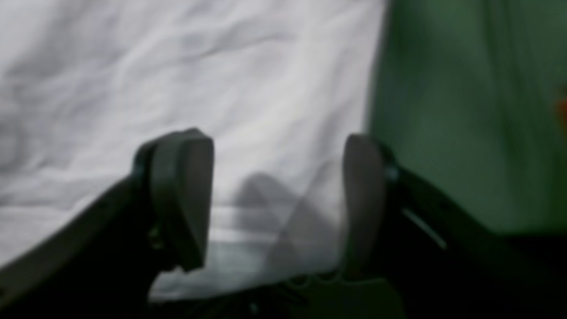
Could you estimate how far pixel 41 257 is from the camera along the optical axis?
60 millimetres

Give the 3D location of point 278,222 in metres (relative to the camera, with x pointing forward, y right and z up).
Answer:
(0.125, -0.002, -0.025)

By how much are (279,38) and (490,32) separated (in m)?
0.081

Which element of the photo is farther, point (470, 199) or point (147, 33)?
point (147, 33)

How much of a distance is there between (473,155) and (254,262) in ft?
0.298

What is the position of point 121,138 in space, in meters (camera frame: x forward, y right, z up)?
(0.145, -0.072, 0.009)

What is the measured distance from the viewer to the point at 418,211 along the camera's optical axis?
75 mm

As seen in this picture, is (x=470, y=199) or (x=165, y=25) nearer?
(x=470, y=199)

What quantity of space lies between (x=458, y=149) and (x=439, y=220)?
0.200ft

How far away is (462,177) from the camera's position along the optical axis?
0.120 metres

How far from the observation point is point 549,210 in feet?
0.374

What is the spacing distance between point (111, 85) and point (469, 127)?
151mm

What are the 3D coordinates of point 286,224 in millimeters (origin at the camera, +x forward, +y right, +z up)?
(125, 1, -25)

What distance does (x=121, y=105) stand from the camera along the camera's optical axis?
0.147m

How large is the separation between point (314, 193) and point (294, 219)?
0.041 feet

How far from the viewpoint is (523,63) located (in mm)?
123

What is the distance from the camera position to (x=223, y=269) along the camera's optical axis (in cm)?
12.5

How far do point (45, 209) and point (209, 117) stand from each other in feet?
0.287

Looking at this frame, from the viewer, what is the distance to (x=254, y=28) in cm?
14.3

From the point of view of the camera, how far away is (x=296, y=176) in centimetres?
12.7
